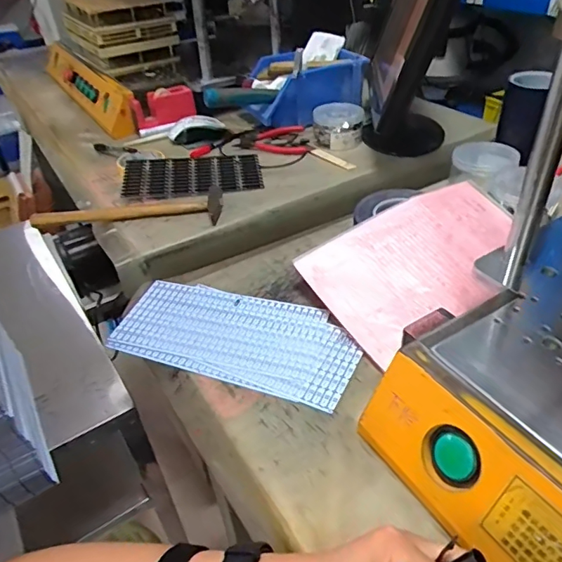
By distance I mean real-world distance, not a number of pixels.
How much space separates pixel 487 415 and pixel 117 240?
58.8 centimetres

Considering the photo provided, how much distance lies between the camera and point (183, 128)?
3.288 feet

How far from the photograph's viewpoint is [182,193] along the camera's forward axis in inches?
33.29

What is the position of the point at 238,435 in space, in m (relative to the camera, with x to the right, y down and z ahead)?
(-0.040, 0.146, 0.462)

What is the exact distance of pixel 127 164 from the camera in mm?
892

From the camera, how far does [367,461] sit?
0.435 m

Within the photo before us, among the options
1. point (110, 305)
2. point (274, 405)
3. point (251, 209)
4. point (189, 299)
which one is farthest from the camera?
point (110, 305)

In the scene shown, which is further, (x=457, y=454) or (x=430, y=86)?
(x=430, y=86)

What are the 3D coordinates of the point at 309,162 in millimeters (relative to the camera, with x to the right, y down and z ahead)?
(53, -221, 909)

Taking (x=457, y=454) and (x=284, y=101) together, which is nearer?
(x=457, y=454)

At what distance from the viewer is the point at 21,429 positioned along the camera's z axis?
475mm

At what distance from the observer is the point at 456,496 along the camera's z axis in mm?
375

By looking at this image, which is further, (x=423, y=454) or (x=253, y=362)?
(x=253, y=362)

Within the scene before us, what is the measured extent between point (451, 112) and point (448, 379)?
0.717 metres

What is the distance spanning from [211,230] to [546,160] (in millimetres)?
467

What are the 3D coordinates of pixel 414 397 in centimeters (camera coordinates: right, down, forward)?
(11.0, 9.6, 40.3)

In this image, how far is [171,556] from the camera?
330 millimetres

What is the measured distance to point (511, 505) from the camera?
1.112 ft

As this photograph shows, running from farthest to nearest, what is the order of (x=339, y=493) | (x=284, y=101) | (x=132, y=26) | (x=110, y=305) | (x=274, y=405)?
(x=132, y=26) > (x=284, y=101) > (x=110, y=305) > (x=274, y=405) > (x=339, y=493)

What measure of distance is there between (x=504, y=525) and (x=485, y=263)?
0.852ft

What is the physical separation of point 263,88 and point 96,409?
729 mm

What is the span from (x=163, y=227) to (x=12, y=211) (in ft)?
4.967

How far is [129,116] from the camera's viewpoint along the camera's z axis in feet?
3.490
